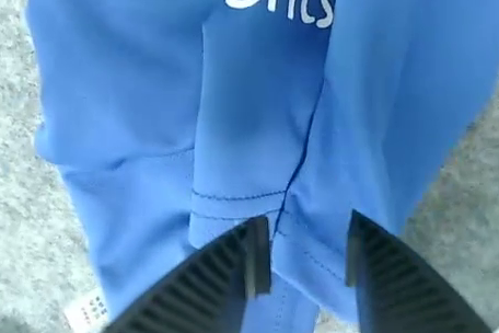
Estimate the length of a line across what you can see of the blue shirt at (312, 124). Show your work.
Physical size ≈ 15.1 cm
Endpoints: (43, 124), (467, 124)
Size in pixels = 467 - 43 = 424 px
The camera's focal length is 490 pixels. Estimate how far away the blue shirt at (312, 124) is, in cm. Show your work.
Depth = focal length · physical size / size in pixels = 490 · 15.1 / 424 = 17.5 cm
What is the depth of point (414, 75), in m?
0.172
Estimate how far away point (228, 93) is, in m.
0.168
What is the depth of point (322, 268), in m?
0.181
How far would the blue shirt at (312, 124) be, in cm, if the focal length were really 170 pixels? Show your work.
Depth = focal length · physical size / size in pixels = 170 · 15.1 / 424 = 6.1 cm
